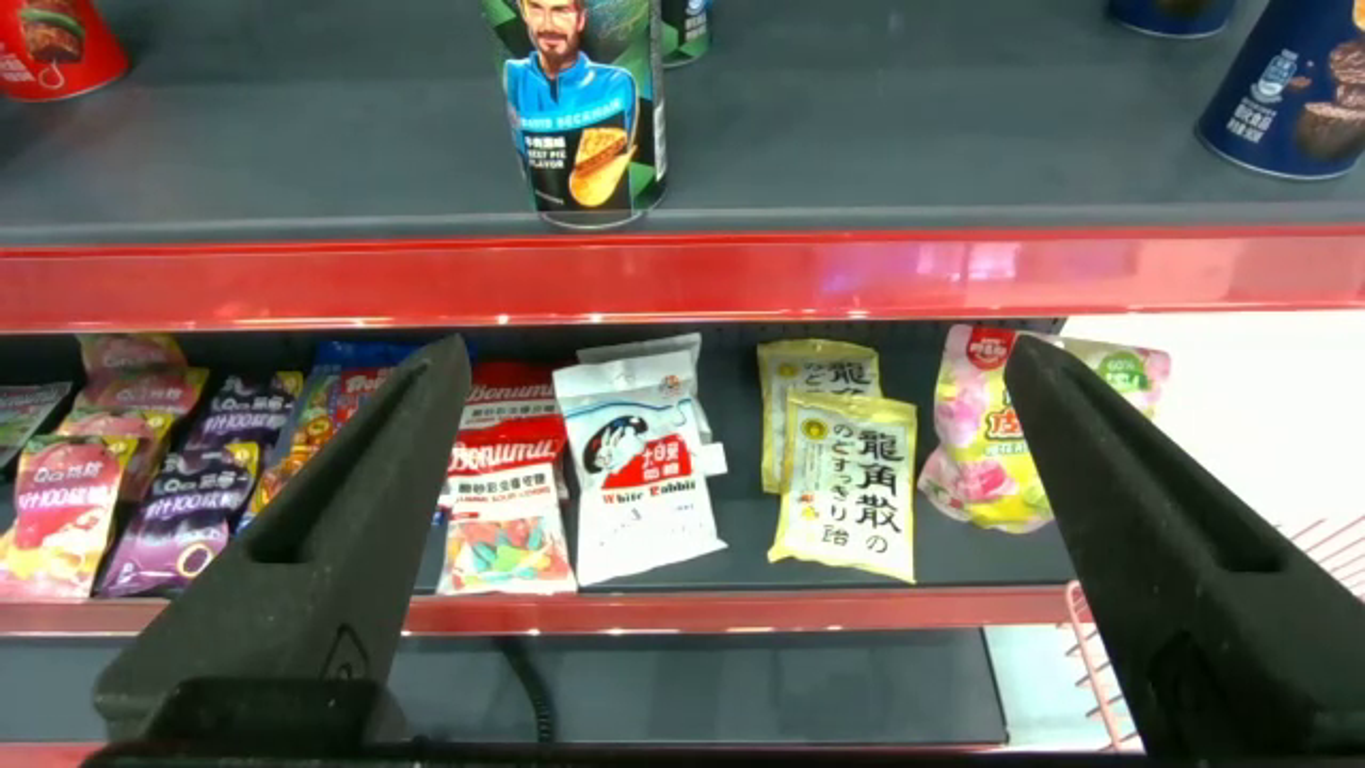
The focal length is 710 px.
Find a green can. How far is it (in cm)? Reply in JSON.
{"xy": [581, 43], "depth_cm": 24.6}
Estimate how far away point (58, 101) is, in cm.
40.3
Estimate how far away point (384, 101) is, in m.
0.394
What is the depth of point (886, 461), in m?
0.700
